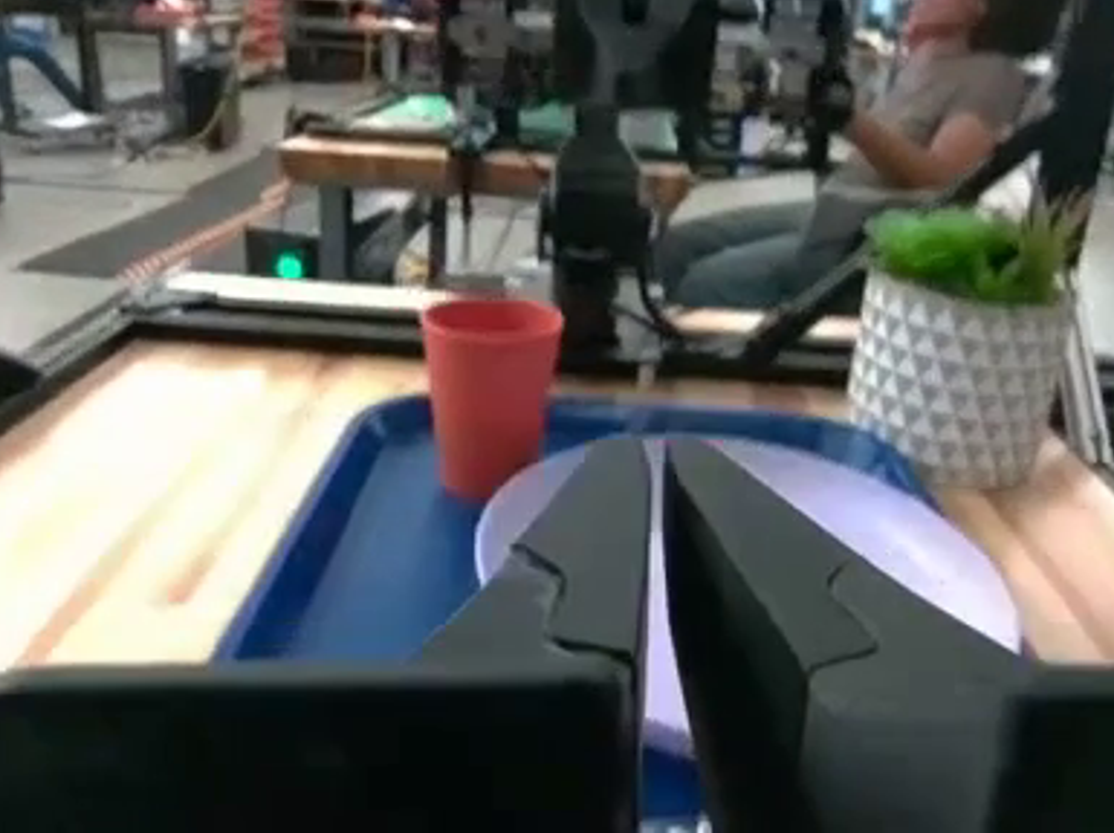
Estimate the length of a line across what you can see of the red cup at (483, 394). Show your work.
Physical size ≈ 6.7 cm
Endpoints: (429, 394), (548, 394)
Size in pixels = 548 - 429 = 119 px
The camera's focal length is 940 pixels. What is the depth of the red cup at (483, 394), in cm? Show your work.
Distance = focal length · physical size / size in pixels = 940 · 6.7 / 119 = 52.9 cm
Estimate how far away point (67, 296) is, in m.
3.28
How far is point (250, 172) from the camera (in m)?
5.17
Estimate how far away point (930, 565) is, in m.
0.47
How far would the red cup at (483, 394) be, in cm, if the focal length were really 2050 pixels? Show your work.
Distance = focal length · physical size / size in pixels = 2050 · 6.7 / 119 = 115.4 cm
